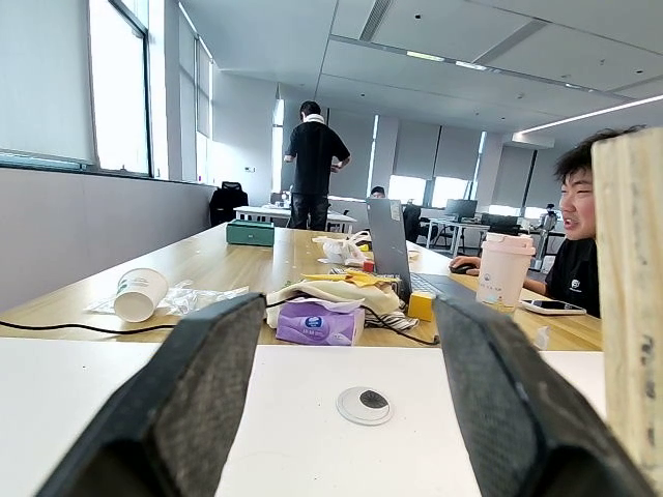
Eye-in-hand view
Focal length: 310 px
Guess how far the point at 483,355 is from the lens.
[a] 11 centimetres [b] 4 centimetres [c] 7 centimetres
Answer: c
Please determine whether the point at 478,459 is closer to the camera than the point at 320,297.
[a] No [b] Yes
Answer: b
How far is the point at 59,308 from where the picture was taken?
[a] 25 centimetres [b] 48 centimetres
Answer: b
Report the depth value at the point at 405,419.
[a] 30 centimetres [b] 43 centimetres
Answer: a
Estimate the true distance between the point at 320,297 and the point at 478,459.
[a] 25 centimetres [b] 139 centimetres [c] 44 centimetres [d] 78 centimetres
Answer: c
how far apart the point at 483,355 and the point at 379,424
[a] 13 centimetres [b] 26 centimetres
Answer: b
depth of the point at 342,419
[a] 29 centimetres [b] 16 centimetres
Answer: a
